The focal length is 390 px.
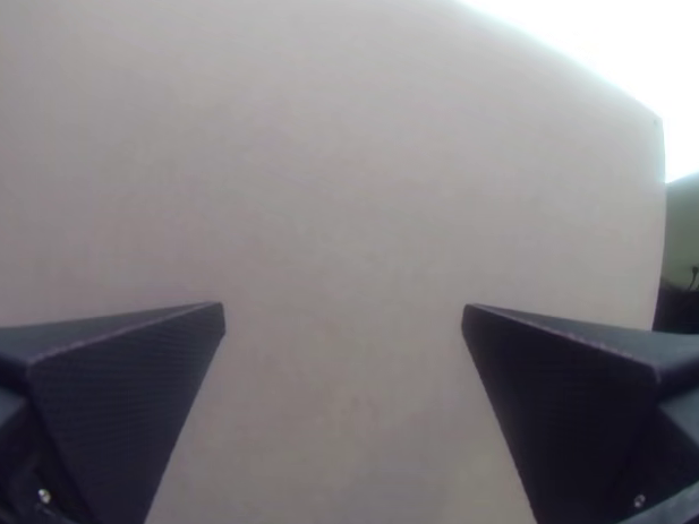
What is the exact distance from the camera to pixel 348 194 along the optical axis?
335 mm

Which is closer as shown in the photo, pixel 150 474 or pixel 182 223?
pixel 150 474

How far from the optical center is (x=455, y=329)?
0.331 meters

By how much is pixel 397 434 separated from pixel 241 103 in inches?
13.03

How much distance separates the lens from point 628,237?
14.38 inches

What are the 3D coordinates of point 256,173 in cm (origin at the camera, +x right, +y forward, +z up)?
(-8.1, 32.7, 7.6)

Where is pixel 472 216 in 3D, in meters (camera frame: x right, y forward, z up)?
(0.114, 0.345, 0.040)

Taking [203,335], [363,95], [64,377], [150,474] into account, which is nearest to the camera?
[64,377]

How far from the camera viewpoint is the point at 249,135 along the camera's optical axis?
0.331 m

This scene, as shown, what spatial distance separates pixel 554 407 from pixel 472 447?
11.83 inches

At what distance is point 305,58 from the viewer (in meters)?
0.346

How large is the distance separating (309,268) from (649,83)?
0.570 meters

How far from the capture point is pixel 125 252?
0.306 m

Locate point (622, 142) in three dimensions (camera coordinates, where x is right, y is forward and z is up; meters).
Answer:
(0.343, 0.381, 0.138)

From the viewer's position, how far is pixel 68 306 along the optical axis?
293 millimetres

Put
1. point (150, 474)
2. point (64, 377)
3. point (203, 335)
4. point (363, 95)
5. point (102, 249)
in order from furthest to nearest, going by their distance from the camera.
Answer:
point (363, 95)
point (102, 249)
point (203, 335)
point (150, 474)
point (64, 377)

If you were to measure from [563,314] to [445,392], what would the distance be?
14.3 cm

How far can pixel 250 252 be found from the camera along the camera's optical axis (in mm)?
319

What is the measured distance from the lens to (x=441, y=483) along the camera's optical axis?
0.313 m

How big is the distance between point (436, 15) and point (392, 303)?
32.4cm

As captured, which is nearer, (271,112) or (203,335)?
(203,335)

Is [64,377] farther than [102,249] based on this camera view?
No

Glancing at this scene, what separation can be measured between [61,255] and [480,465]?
1.448ft
